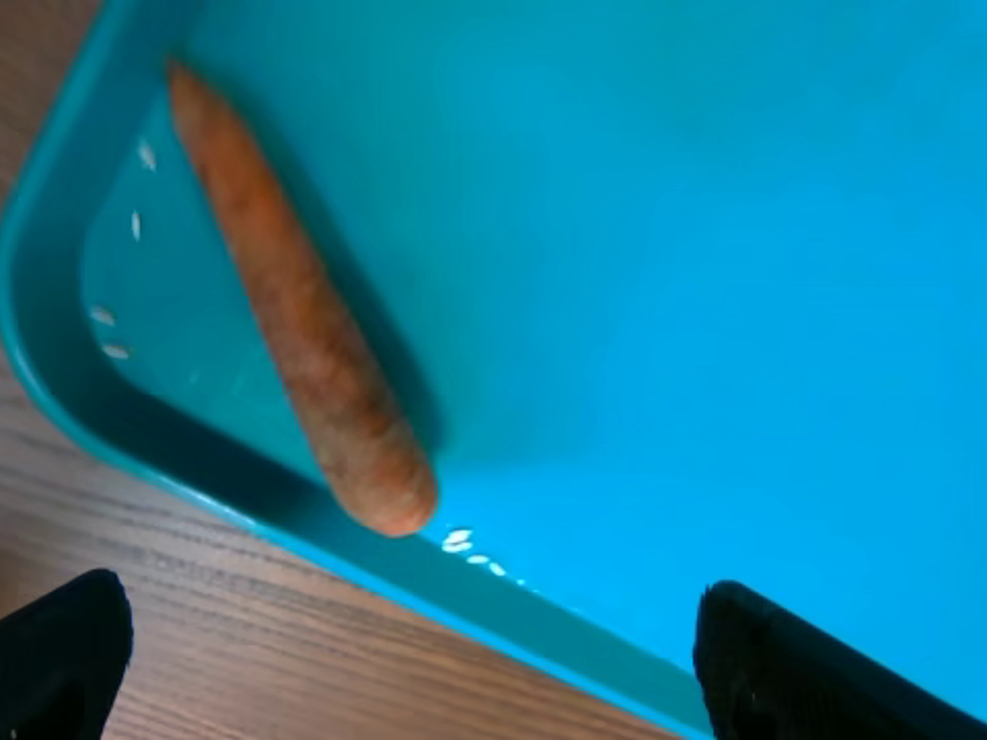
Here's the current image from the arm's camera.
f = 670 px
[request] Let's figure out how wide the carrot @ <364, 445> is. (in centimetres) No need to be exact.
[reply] about 2 centimetres
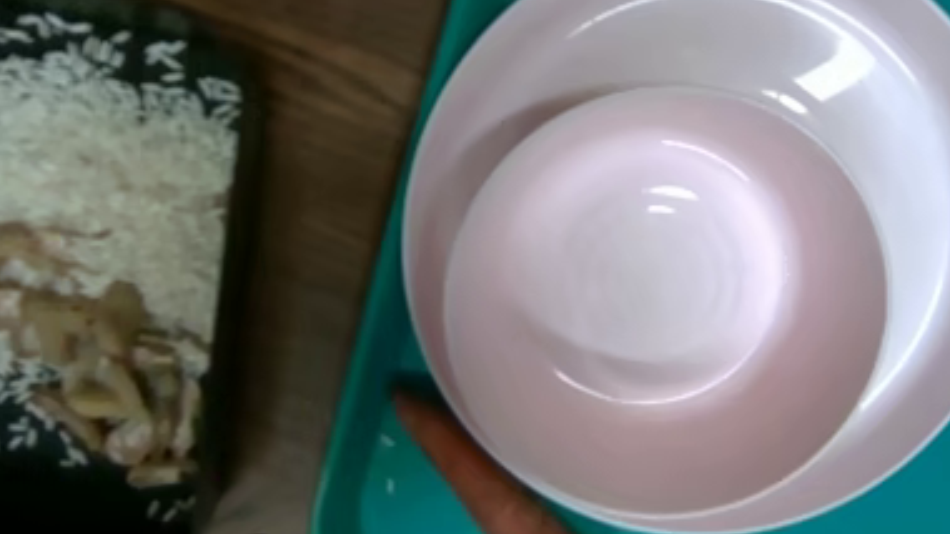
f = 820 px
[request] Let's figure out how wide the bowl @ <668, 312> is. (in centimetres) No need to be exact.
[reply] about 12 centimetres
